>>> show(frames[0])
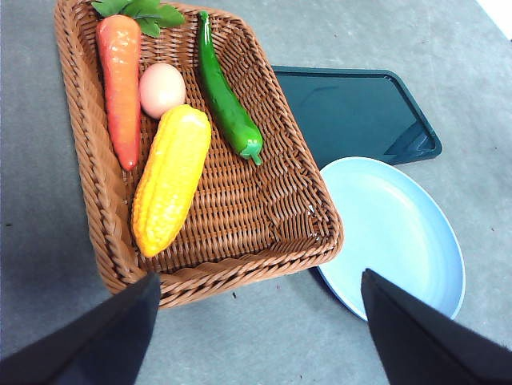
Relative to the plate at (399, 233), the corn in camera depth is closer.
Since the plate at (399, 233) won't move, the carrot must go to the right in the image to meet it.
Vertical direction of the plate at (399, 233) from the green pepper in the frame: down
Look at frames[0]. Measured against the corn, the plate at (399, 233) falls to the right in the image.
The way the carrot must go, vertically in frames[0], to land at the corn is down.
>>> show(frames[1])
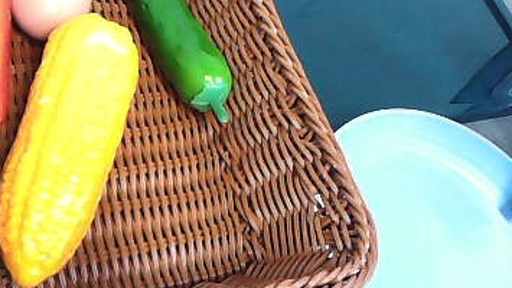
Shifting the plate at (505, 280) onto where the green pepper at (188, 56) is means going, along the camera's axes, 8in to the left, 5in up and 3in back.
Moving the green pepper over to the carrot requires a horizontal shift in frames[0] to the left.
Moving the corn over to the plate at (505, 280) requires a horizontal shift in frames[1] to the right.
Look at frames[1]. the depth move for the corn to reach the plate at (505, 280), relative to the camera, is farther
